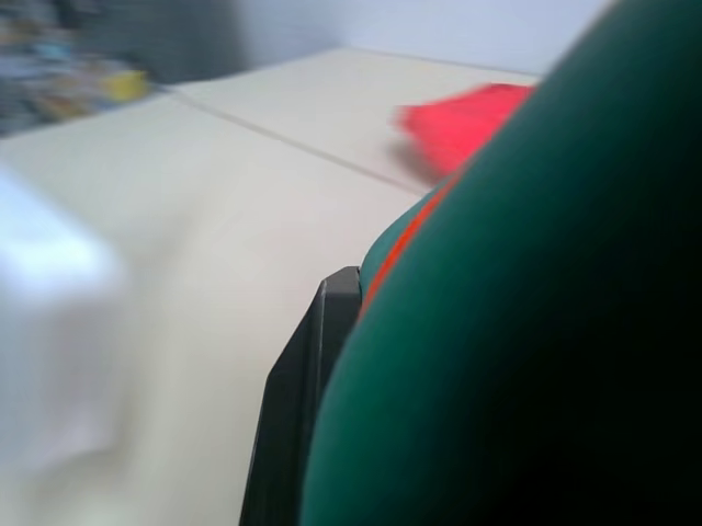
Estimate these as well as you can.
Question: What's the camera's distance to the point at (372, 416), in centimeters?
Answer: 6.2 cm

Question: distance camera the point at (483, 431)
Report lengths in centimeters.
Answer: 6.0 cm

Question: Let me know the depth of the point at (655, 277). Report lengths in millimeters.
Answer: 55 mm

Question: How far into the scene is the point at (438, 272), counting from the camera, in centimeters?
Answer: 6.2 cm

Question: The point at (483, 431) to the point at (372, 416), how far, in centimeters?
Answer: 1.5 cm

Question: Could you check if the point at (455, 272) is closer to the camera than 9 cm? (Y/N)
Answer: Y

